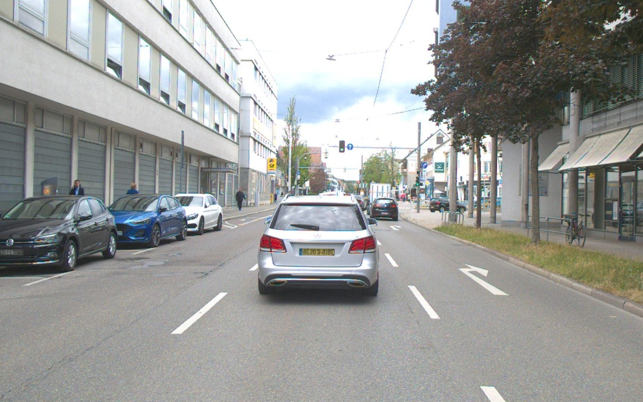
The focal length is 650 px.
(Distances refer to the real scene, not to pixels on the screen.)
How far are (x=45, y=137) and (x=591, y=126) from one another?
836 inches

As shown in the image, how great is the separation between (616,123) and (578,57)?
9660mm

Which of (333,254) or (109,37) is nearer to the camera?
(333,254)

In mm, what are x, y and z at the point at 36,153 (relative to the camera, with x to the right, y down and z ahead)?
(-8980, -1415, 20827)

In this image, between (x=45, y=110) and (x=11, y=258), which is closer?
(x=11, y=258)

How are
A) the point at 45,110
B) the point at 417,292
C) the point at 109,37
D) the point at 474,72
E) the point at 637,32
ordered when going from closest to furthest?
the point at 417,292
the point at 637,32
the point at 474,72
the point at 45,110
the point at 109,37

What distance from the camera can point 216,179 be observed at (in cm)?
5043

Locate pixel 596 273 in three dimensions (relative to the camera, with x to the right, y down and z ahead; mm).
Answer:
(5053, 1269, 11814)

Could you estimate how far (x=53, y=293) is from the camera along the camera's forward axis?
1026 centimetres

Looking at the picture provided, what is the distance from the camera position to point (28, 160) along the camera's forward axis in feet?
66.3

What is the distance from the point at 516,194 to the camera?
3799 centimetres

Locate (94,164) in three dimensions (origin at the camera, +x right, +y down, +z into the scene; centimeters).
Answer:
(-880, -136, 2558)

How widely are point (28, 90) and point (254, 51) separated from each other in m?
46.2

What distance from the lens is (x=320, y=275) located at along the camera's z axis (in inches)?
348

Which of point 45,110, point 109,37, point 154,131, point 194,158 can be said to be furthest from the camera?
point 194,158

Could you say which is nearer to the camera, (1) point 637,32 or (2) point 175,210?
(1) point 637,32

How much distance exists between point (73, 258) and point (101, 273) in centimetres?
76

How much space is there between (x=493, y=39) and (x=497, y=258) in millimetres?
5874

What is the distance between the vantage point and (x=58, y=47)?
20.5 meters

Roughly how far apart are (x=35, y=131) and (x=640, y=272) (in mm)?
17537

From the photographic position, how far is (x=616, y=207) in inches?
977

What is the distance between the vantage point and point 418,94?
29.5m

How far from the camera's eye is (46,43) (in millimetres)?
19124
